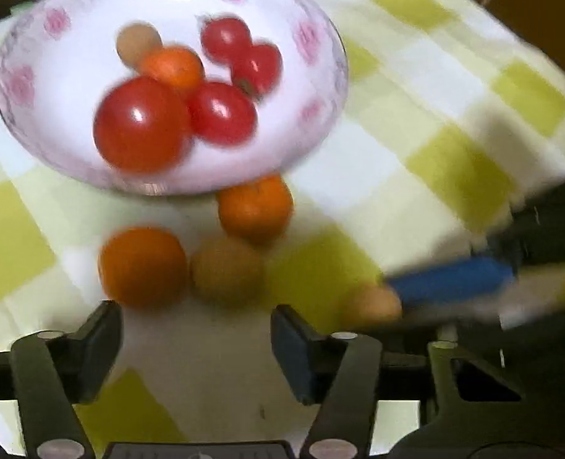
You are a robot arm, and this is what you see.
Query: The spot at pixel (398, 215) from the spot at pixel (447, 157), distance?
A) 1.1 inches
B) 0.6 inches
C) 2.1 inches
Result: C) 2.1 inches
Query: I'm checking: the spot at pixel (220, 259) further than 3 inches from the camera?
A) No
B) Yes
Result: B) Yes
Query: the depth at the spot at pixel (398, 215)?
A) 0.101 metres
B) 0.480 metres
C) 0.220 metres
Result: C) 0.220 metres
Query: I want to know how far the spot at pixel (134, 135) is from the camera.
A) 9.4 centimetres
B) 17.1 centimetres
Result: B) 17.1 centimetres
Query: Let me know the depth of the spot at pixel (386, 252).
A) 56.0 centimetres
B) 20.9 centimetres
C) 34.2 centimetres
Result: B) 20.9 centimetres
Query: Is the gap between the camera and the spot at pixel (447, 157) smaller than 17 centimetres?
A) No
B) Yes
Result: A) No
